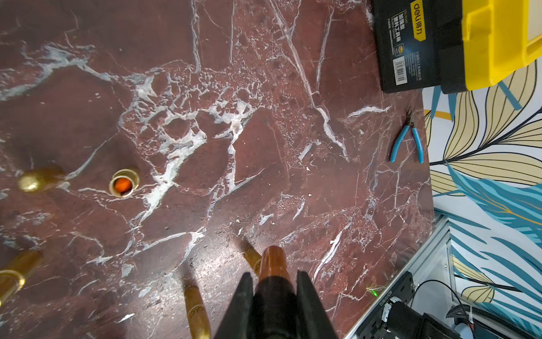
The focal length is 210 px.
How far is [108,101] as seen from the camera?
198 mm

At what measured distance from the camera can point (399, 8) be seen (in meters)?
0.315

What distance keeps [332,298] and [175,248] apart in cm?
30.0

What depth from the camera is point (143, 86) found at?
0.689 ft

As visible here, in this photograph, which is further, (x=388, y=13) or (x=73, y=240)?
(x=388, y=13)

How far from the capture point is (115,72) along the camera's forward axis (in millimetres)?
198

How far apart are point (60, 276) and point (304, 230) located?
28.7 centimetres

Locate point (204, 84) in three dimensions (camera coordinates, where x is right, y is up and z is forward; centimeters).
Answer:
(-7.7, 9.3, 23.8)

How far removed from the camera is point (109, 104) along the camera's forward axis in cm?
19.9

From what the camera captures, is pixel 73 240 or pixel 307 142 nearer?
pixel 73 240

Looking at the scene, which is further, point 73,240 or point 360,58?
point 360,58

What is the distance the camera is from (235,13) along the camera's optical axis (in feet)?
0.804

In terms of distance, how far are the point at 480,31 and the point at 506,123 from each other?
28.9 cm

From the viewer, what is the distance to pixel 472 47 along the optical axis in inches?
10.15

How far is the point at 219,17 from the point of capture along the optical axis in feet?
0.777

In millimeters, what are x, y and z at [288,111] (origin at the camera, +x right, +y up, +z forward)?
(25, 79, 296)

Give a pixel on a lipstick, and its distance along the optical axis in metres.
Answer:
[274,261], 0.116 metres

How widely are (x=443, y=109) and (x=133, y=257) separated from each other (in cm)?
67.4
